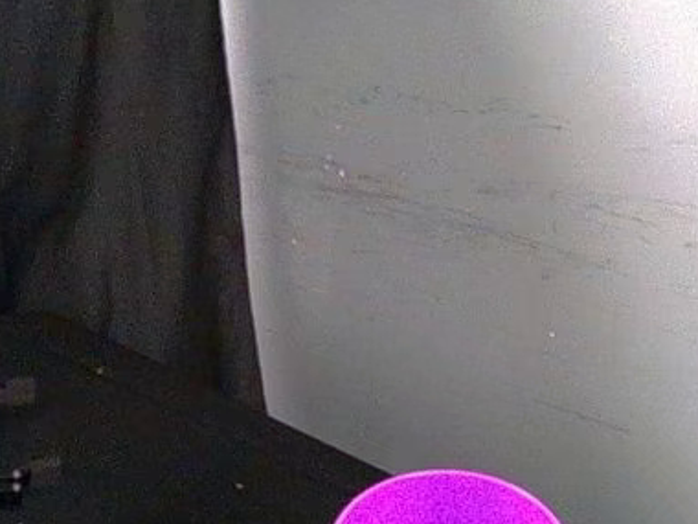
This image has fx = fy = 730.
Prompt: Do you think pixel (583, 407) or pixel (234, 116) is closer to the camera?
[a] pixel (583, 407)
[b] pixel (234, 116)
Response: a

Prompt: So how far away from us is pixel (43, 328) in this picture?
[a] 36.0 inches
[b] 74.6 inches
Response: a

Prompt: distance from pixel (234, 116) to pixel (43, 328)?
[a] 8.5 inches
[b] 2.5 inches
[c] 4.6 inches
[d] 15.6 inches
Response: d

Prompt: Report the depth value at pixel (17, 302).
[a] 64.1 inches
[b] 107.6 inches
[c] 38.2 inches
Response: c

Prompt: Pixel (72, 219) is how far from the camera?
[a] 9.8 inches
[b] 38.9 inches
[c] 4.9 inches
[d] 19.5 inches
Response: b

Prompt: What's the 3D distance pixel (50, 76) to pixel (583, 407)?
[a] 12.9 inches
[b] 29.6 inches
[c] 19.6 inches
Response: b

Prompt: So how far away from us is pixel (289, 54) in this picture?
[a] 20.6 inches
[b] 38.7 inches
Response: b

